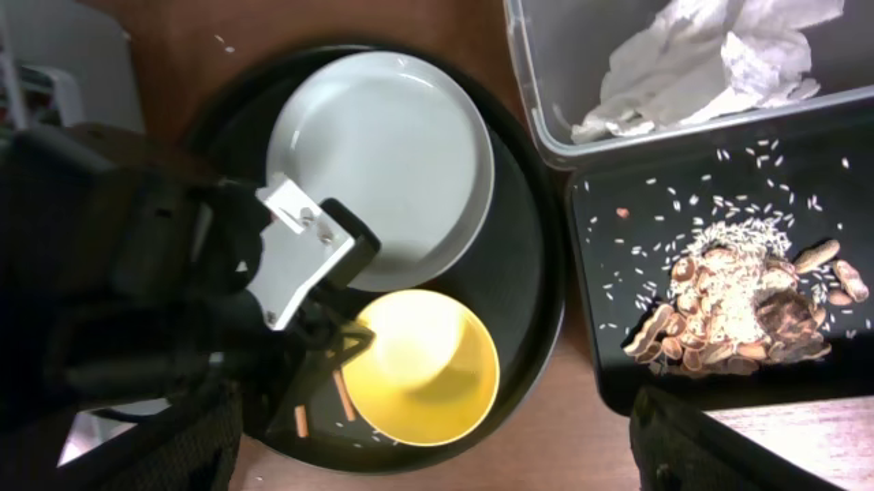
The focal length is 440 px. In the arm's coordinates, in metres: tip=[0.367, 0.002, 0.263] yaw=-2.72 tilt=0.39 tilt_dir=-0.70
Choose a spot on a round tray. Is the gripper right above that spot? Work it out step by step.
Round tray: pixel (505, 278)
Going straight down, the gripper lands at: (494, 262)
Offset right in the image: about 0.010 m
Offset up in the image: about -0.013 m
Image right, in the arm's axes = (cos(yaw), sin(yaw)) = (cos(-2.72), sin(-2.72)) = (-0.912, -0.409)
Image up, in the arm's axes = (-sin(yaw), cos(yaw)) = (0.409, -0.912)
Move = offset right * image right + offset up * image up = 0.010 * (-0.912, -0.409) + (-0.013) * (0.409, -0.912) = (-0.014, 0.008) m
New position = tip + move = (0.367, 0.002) + (-0.014, 0.008) = (0.353, 0.010) m
Length of the move = sqrt((-0.014)^2 + 0.008^2) = 0.016 m
Lined up (within 0.02 m)? 0.016 < 0.02, so yes
